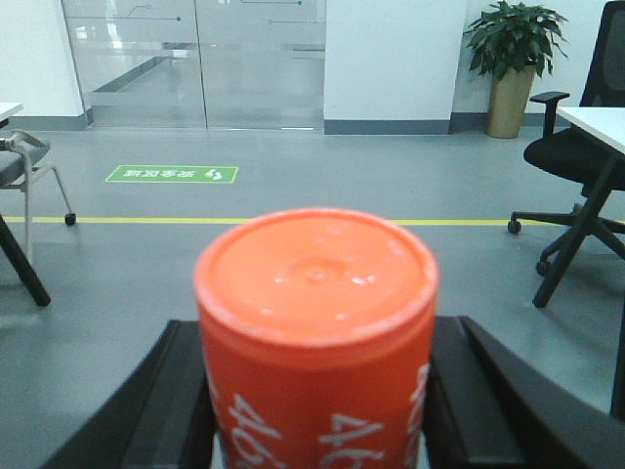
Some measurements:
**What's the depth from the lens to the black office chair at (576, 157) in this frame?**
approx. 183 cm

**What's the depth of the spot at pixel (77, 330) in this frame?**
approx. 167 cm

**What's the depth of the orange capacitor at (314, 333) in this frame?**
approx. 7 cm

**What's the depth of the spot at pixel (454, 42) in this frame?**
approx. 352 cm

